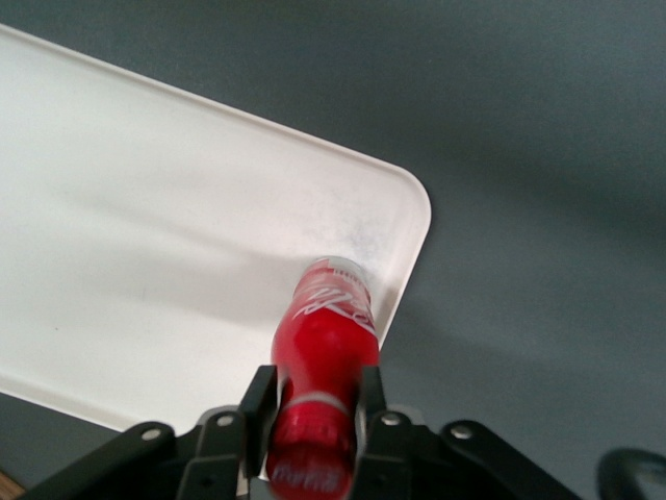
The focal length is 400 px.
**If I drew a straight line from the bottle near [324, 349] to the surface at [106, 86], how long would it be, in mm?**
They're about 251 millimeters apart.

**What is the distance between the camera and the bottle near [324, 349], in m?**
It's 0.162 meters away.

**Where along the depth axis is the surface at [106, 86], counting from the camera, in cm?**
The surface at [106, 86] sits about 28.0 centimeters away.

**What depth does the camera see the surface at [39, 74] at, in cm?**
Estimated at 28.0 centimeters.

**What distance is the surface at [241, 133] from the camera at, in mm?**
Roughly 283 millimeters.

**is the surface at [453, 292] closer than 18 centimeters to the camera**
No.

